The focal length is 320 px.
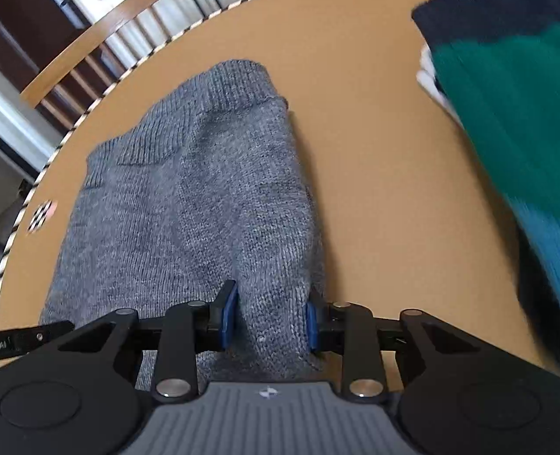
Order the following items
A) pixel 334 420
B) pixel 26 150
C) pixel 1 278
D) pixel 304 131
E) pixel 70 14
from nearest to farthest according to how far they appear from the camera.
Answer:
1. pixel 334 420
2. pixel 304 131
3. pixel 1 278
4. pixel 70 14
5. pixel 26 150

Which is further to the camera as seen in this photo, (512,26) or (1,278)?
(1,278)

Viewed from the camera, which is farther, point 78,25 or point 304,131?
point 78,25

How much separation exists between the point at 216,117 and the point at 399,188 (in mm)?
139

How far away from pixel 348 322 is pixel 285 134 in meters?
0.130

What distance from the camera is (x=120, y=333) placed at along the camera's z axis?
74 mm

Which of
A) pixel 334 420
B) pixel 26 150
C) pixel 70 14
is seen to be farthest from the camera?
pixel 26 150

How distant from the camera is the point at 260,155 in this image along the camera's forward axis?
182 mm

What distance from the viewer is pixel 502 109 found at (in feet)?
0.466

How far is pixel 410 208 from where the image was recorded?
0.197 meters

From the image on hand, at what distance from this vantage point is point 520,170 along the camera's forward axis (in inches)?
4.79

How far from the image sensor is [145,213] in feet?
0.680

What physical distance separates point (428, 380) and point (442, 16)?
26.1cm

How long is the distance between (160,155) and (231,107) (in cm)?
6.6

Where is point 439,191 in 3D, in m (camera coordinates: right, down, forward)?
(0.104, -0.023, 0.193)

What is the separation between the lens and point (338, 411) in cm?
5.2

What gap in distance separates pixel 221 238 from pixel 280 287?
0.182 ft

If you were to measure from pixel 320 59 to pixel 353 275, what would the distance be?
249mm

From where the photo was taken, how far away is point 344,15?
36.2 cm

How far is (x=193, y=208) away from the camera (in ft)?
0.619

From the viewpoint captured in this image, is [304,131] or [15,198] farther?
[15,198]

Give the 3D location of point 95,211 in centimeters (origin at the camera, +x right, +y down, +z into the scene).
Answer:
(-14.9, -1.3, 23.3)

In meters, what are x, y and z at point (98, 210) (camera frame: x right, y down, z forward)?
(-0.145, -0.013, 0.231)
